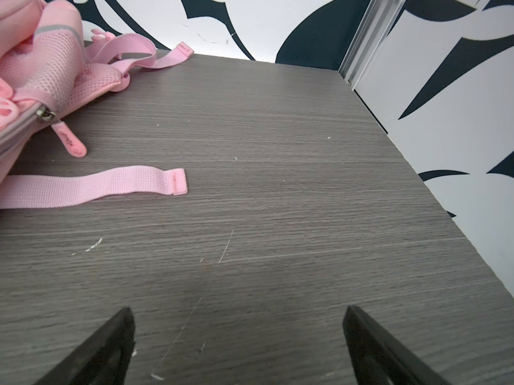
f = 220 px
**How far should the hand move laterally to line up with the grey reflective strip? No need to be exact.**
17 centimeters to the left

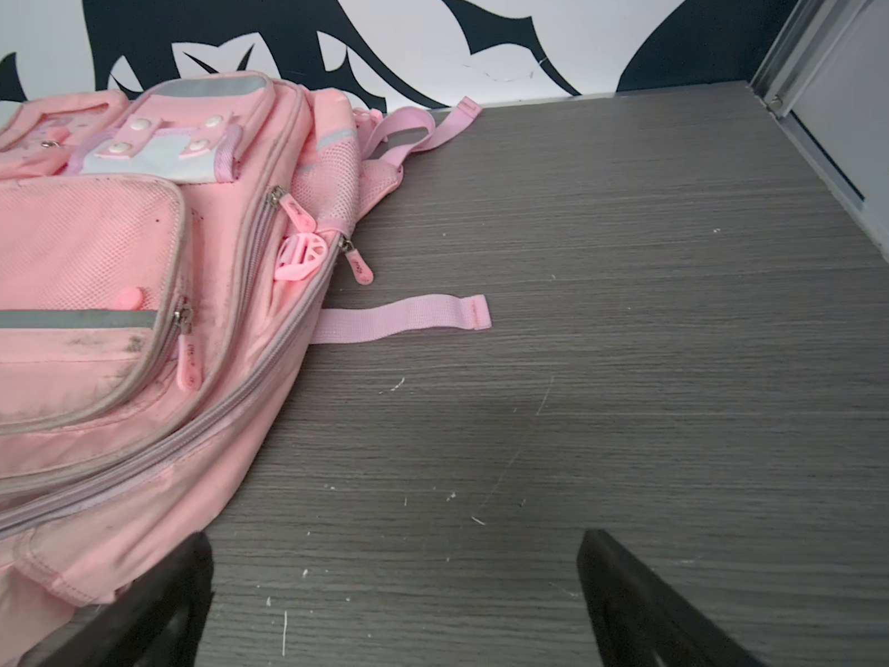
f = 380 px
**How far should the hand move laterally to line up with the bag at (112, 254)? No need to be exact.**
17 centimeters to the left

